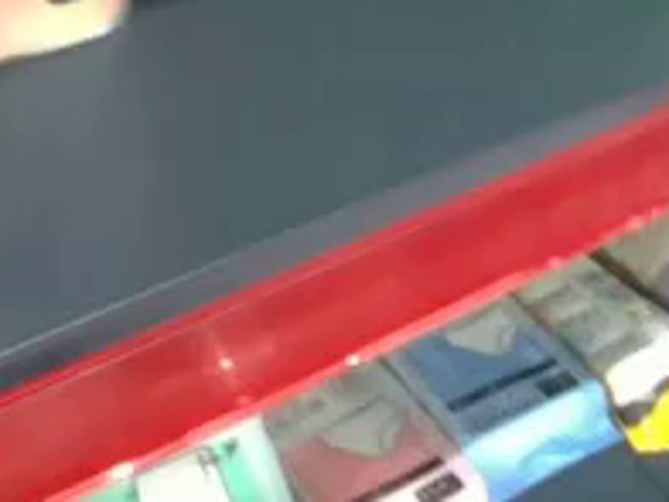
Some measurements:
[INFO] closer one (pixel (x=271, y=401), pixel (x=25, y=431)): pixel (x=25, y=431)
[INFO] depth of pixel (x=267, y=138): 38.1 centimeters
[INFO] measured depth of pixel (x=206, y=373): 33.8 centimeters
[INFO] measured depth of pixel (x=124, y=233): 34.3 centimeters
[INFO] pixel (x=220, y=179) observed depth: 36.4 centimeters
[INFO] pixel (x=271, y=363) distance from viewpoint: 35.0 centimeters
